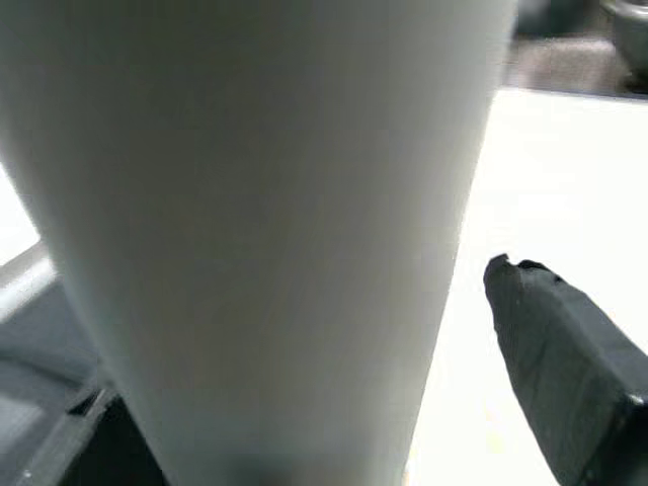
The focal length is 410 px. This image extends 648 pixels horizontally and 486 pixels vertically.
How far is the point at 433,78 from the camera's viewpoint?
34 millimetres

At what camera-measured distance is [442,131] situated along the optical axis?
37mm

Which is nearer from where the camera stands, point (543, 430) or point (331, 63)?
point (331, 63)

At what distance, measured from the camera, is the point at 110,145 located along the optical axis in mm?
31

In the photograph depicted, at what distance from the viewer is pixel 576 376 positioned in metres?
0.060

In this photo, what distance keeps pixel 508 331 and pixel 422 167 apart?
0.059m

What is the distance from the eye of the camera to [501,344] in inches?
3.41

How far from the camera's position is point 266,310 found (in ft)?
0.127

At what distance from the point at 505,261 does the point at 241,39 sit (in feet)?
0.254

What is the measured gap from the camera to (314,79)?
29mm

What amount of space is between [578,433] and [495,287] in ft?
0.116

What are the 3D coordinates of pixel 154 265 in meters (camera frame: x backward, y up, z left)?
(-0.035, -0.003, 0.015)

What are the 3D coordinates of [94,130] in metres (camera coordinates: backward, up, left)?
(-0.031, 0.008, 0.018)

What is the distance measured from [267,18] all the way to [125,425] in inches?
2.49

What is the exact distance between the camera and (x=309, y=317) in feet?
0.135

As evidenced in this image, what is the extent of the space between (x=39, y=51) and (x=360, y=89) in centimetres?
2.5

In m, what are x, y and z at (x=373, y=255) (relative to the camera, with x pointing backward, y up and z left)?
(-0.040, -0.002, -0.005)

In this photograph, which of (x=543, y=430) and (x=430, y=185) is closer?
(x=430, y=185)

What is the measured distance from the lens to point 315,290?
39mm
